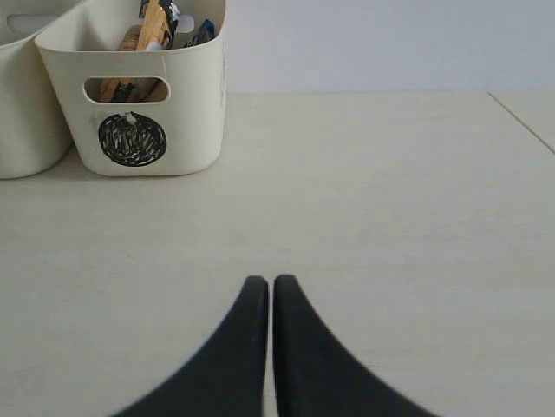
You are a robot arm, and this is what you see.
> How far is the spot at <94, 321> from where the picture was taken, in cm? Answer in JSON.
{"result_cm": 32.4}
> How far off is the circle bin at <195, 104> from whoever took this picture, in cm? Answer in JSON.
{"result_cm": 43.2}
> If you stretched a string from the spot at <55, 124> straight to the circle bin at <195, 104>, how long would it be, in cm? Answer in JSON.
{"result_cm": 17.1}
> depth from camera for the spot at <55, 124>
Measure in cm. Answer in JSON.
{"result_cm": 48.0}
